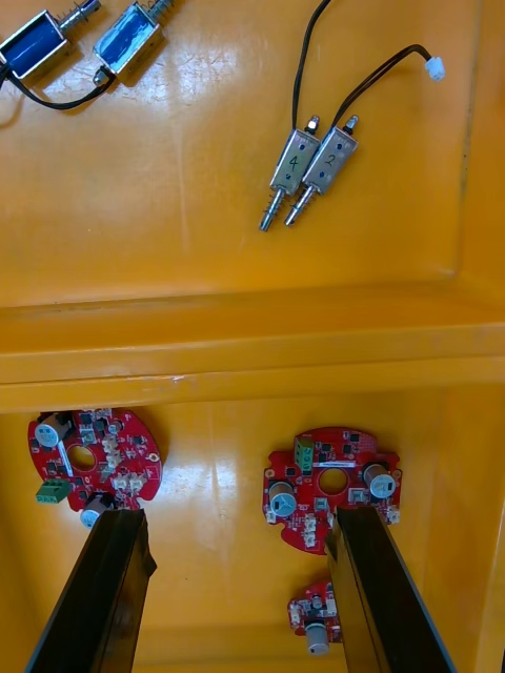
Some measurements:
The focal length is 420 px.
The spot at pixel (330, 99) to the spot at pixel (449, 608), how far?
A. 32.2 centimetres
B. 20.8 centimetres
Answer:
A
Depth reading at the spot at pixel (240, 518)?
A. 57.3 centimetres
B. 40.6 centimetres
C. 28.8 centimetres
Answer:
C
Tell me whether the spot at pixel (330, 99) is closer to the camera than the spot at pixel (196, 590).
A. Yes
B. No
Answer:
A
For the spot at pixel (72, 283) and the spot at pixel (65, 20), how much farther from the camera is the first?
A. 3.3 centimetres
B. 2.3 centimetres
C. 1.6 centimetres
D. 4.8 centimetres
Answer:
D
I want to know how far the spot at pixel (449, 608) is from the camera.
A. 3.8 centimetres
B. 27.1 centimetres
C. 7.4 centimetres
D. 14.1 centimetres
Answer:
B
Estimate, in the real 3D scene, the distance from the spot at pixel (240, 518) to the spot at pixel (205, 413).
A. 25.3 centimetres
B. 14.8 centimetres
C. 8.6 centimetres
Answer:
C
